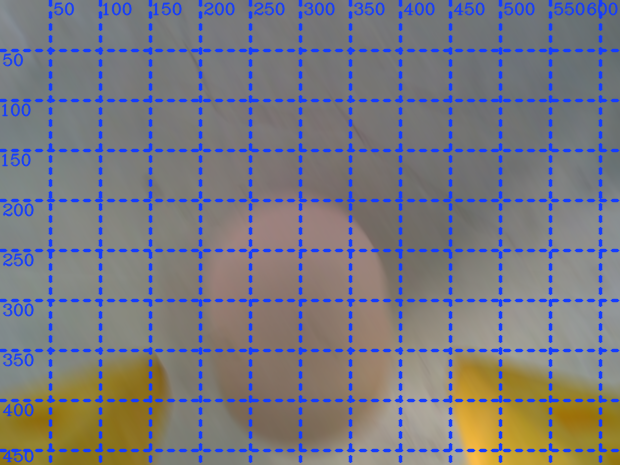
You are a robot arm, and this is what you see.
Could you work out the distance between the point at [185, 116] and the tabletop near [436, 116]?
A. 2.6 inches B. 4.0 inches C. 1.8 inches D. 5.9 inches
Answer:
A
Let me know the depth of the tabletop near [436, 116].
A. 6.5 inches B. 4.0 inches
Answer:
B
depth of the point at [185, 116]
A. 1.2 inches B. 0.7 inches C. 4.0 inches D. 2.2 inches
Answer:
C
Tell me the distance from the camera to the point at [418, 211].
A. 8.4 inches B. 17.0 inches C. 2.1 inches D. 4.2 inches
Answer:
D
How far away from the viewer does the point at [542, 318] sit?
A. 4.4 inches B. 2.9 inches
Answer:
A
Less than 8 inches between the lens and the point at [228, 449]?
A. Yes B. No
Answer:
A
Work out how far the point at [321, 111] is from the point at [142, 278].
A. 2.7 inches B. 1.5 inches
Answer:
A
